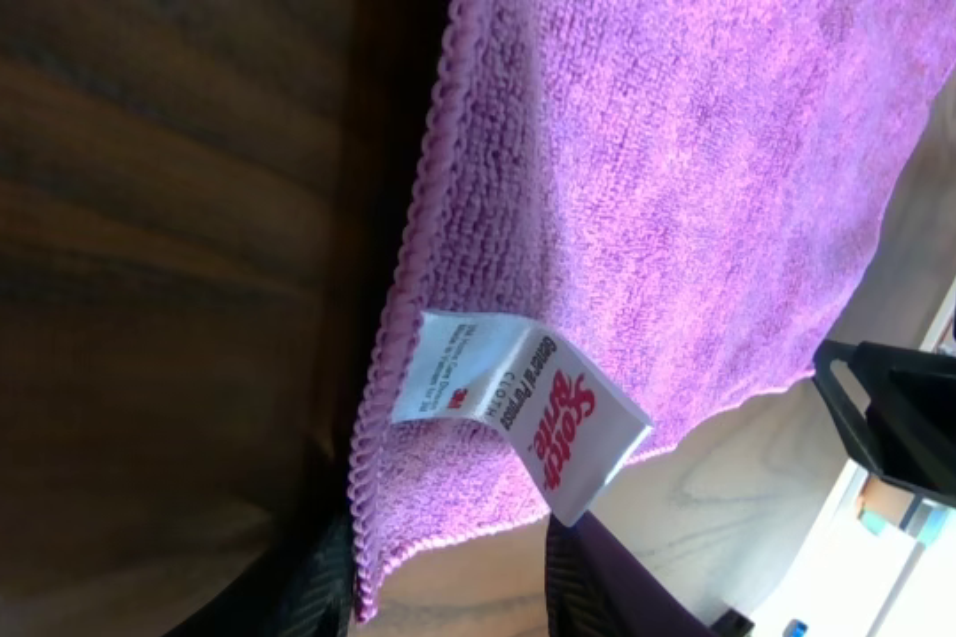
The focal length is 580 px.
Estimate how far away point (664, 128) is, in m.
0.113
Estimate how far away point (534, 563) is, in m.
0.167
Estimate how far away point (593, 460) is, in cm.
7.7
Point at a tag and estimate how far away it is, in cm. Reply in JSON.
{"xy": [499, 373], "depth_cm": 9.4}
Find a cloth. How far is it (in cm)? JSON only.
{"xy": [667, 144], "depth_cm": 11.6}
